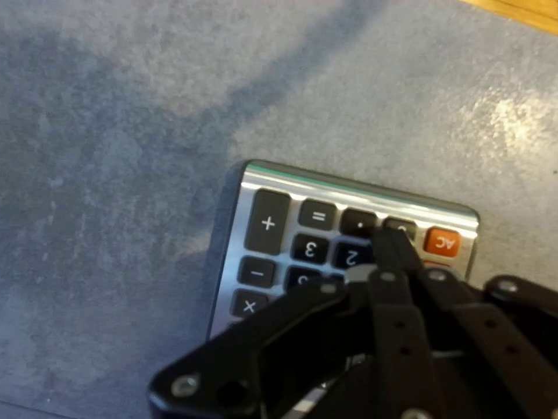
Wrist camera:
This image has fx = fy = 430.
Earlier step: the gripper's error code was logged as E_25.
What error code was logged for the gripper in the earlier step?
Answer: The logged error code was E_25.
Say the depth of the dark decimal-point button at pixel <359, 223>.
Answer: Roughly 17.2 cm
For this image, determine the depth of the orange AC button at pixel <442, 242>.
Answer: Roughly 17.3 cm
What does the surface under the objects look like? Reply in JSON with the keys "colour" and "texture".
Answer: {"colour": "blue-grey", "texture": "mottled"}
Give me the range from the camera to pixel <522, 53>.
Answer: Roughly 17.3 cm
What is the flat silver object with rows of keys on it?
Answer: It is a calculator.
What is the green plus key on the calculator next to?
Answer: The plus key is dark grey or black, not green, and it is next to the equals key and the 3 key.
